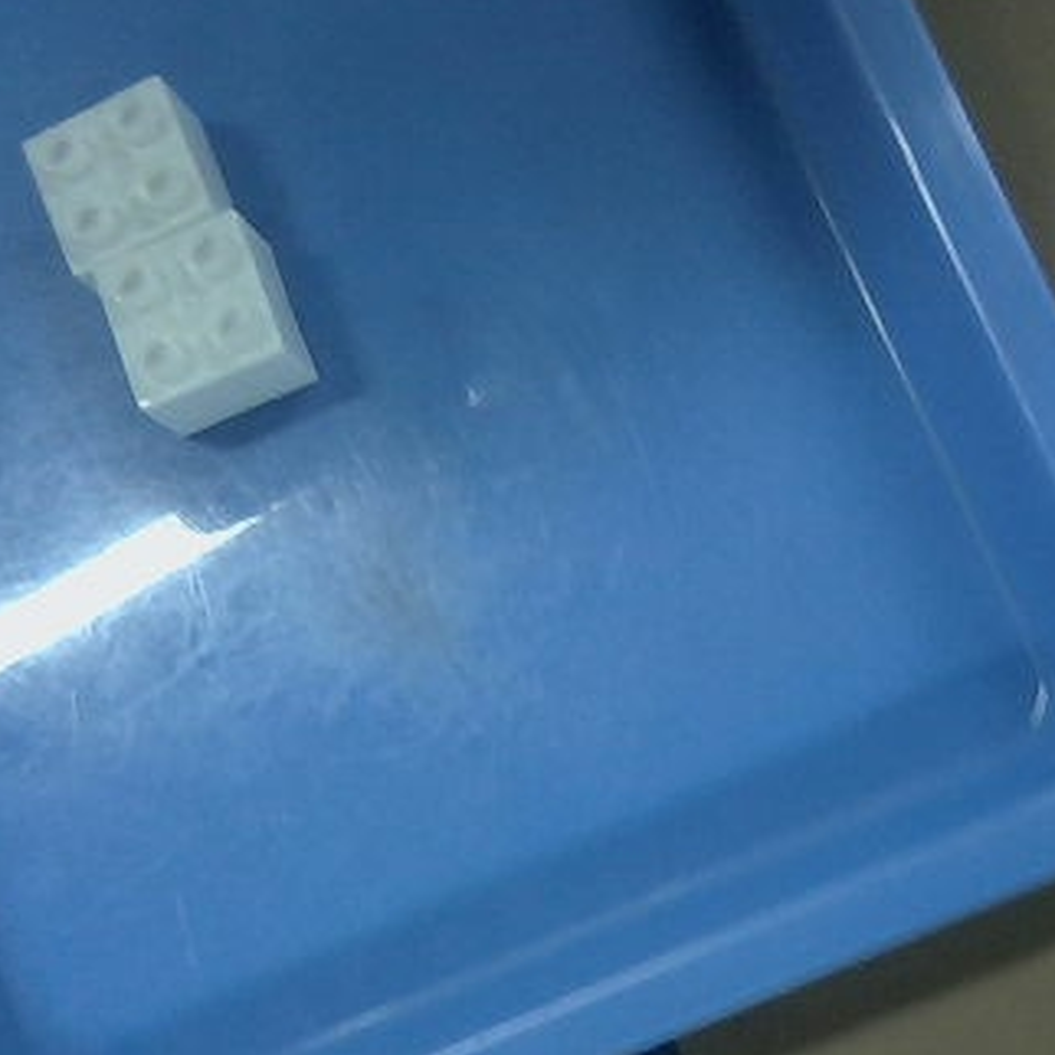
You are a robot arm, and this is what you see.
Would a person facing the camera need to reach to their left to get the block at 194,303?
no
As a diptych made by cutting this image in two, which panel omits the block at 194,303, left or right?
right
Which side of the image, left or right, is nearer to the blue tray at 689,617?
right
